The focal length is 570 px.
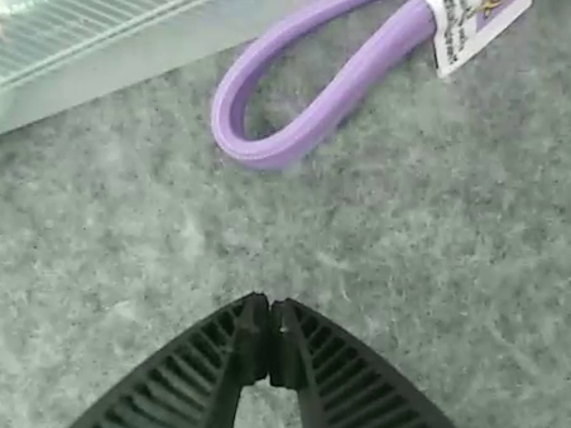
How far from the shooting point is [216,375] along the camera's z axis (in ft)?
0.330

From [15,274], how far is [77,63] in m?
0.054

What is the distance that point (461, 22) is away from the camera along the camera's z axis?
0.130 metres

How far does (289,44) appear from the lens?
0.467 ft

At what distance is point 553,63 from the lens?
0.137m

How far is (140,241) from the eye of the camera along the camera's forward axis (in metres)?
0.141

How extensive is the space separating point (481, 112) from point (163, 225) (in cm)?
8.2

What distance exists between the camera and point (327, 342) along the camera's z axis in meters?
0.109

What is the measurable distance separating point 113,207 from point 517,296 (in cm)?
10.0

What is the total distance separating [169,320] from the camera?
5.44 inches

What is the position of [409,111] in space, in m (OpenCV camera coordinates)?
(0.031, -0.025, 0.139)

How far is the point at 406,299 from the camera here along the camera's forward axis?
0.134 meters

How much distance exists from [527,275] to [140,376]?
8.9cm

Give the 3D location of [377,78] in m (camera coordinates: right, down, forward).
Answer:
(0.021, -0.032, 0.133)

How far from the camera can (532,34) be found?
138mm

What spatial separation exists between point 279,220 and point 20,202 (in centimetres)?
6.4

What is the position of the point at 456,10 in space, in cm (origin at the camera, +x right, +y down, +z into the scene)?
(3.8, -4.5, 12.6)
